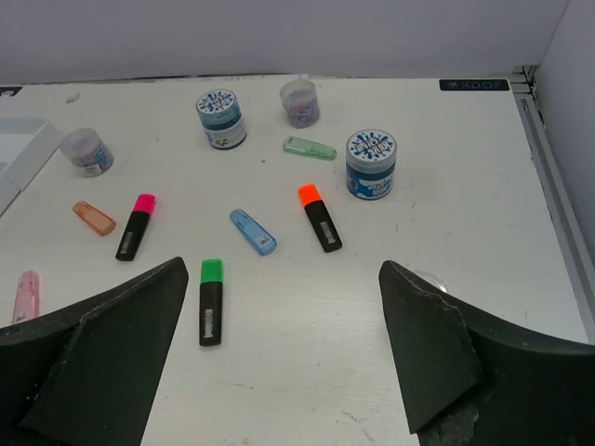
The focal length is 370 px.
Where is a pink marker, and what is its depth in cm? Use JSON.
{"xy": [28, 290], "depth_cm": 46.3}
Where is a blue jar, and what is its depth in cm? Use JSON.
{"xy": [370, 155], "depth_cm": 44.7}
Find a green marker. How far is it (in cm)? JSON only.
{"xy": [211, 271], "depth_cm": 44.1}
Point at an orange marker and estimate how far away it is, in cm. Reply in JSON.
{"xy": [91, 216], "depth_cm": 52.3}
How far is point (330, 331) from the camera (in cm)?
39.8
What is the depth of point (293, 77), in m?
0.703
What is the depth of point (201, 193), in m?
0.540
